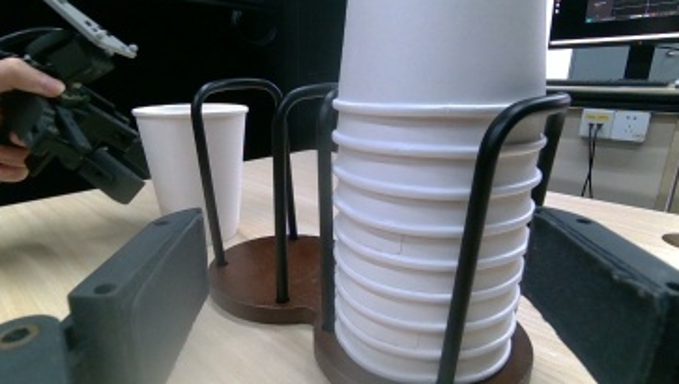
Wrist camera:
the spot at 491,135 depth (from camera) = 5 inches
sensor-to-spot at 277,2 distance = 57 inches
farther from viewpoint the spot at 73,51 vs the spot at 193,113 = the spot at 73,51
straight-line distance the spot at 73,51 to the spot at 491,135 = 12 inches
lens-to-spot at 96,210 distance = 16 inches
nearer the camera, the spot at 384,156 or the spot at 580,23 = the spot at 384,156
line length the spot at 384,156 to the spot at 580,23 = 69 inches
